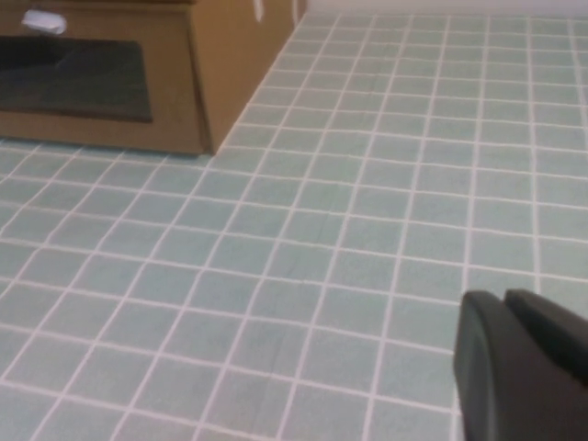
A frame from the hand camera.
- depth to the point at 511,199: 46 cm
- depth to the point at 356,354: 35 cm
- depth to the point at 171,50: 47 cm
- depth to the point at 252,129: 57 cm
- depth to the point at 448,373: 34 cm
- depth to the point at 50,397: 35 cm
